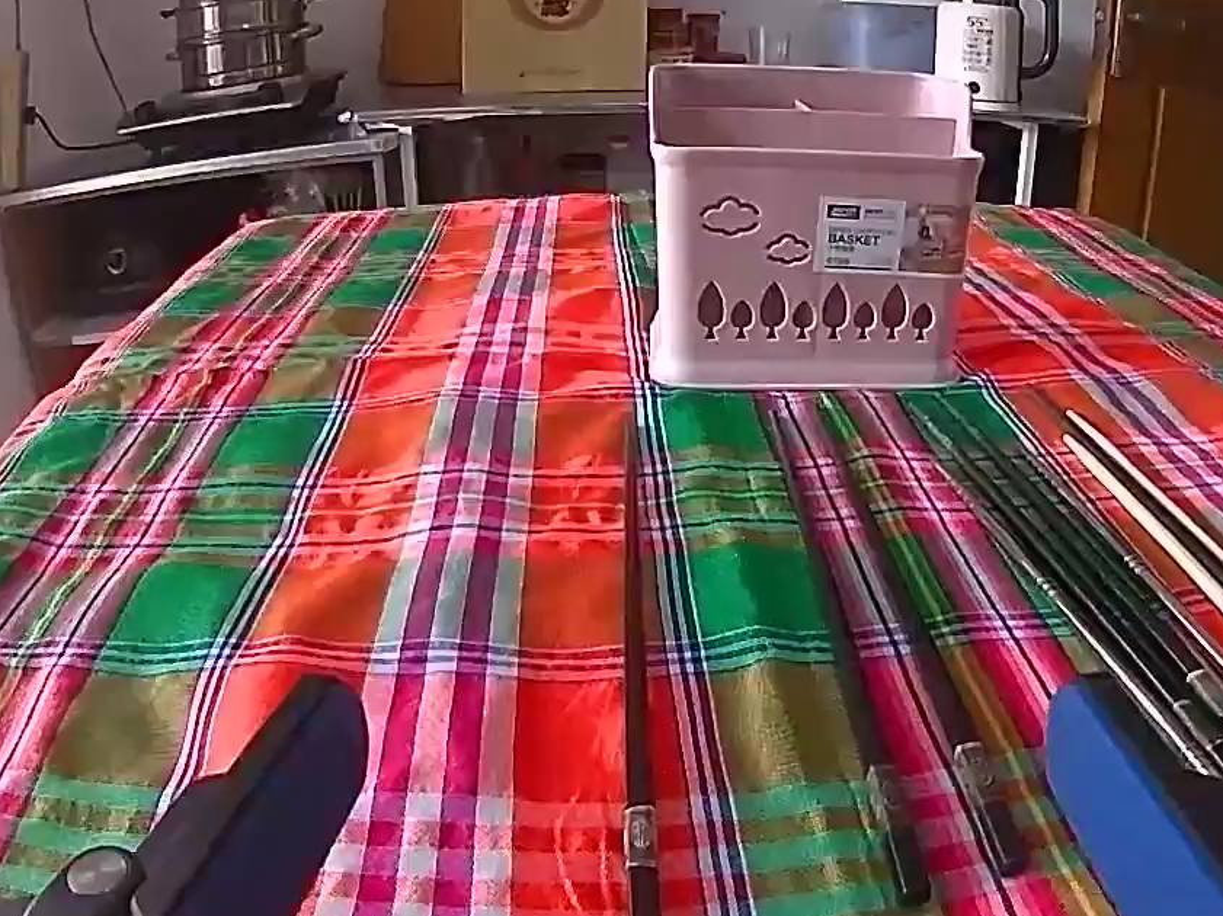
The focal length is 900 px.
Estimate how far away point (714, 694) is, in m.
0.236
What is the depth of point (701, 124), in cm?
40.3
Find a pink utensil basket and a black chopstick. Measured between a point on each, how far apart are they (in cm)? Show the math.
Pink utensil basket: at (812, 198), depth ≈ 37.7 cm
Black chopstick: at (975, 769), depth ≈ 20.5 cm
Difference across the image ≈ 18.6 cm
Depth difference = 37.7 − 20.5 = 17.2 cm
Straight-line distance = √(difference across the image² + depth difference²) = √(18.6² + 17.2²) = 25.3 cm
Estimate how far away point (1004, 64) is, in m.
1.312
